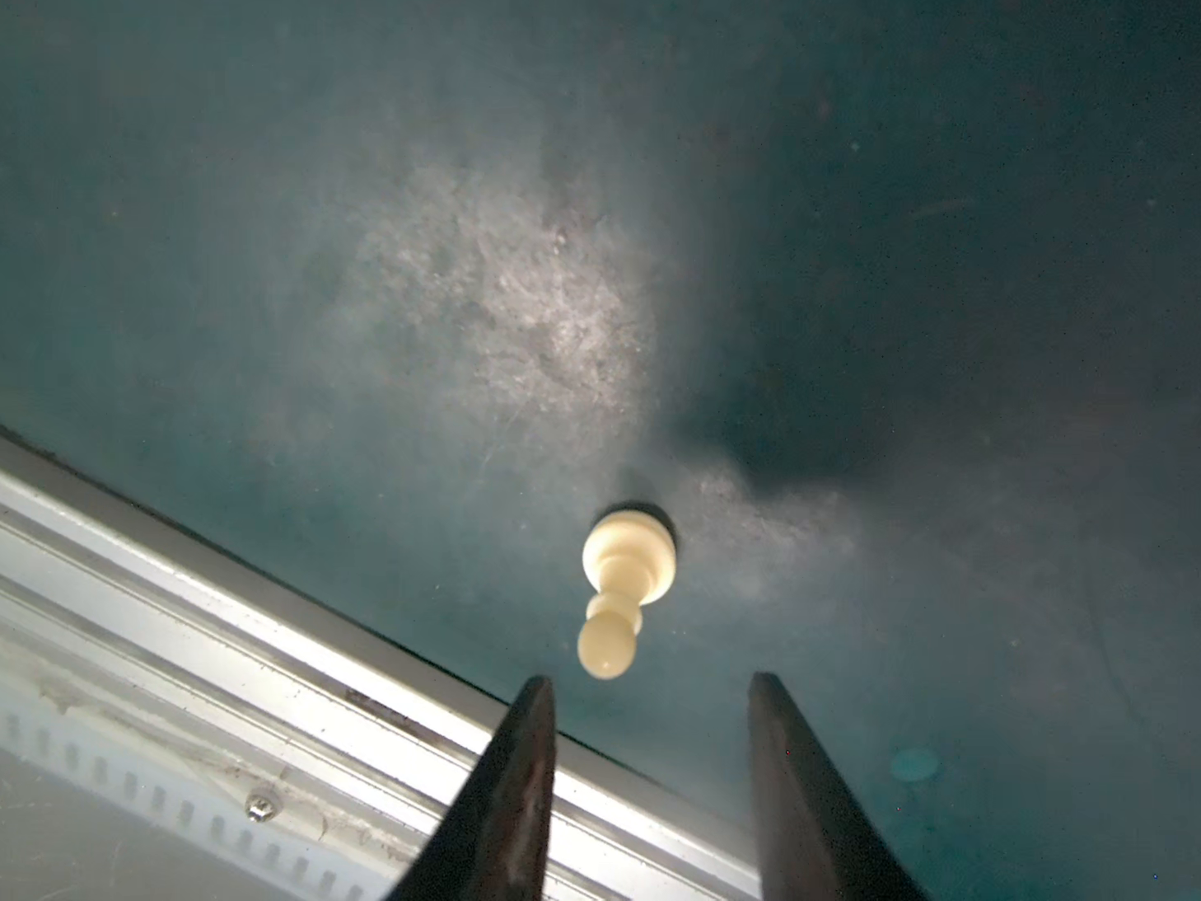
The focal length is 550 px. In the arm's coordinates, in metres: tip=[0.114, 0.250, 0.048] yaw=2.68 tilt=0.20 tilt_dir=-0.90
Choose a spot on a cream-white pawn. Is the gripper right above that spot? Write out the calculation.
Cream-white pawn: pixel (627, 559)
Where the gripper would land: (661, 596)
Gap right in the picture ≈ -0.008 m
Gap up in the picture ≈ 0.006 m
Picture right, in the arm's axes = (cos(yaw), sin(yaw)) = (cos(2.68), sin(2.68)) = (-0.895, 0.445)
Picture up, in the arm's axes = (-sin(yaw), cos(yaw)) = (-0.445, -0.895)
Move = gap right * picture right + gap up * picture up = -0.008 * (-0.895, 0.445) + 0.006 * (-0.445, -0.895) = (0.004, -0.009) m
Target = tip + move = (0.114, 0.250) + (0.004, -0.009) = (0.118, 0.241) m
Length of the move = sqrt(0.004^2 + (-0.009)^2) = 0.010 m
Lined up (within 0.02 m)? 0.010 < 0.02, so yes
